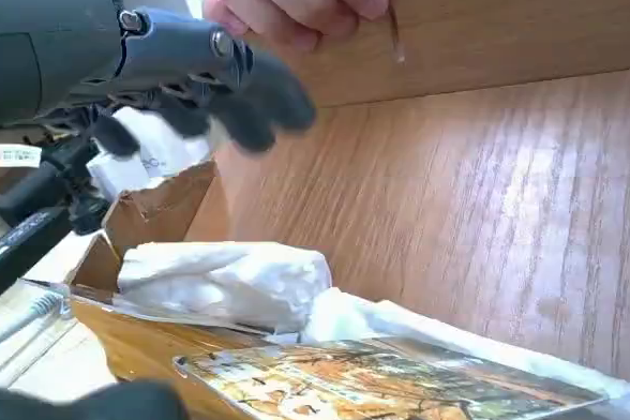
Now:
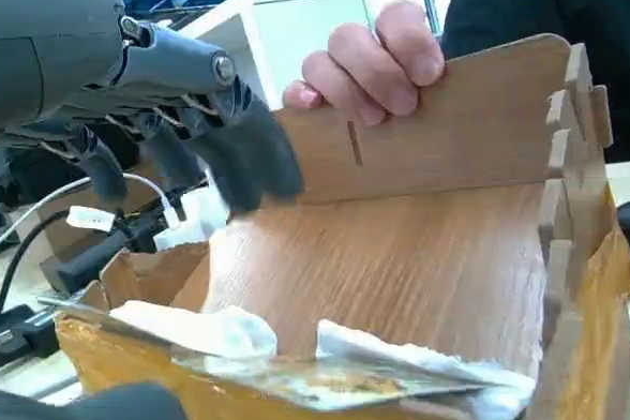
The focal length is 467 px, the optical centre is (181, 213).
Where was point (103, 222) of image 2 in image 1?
[31, 157]
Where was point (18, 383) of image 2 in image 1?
out of view
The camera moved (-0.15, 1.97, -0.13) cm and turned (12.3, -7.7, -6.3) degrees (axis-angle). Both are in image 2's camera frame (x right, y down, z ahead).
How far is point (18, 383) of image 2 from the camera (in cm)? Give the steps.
Same point in image 1: out of view, so can't triangulate
Depth ≈ 37.0 cm
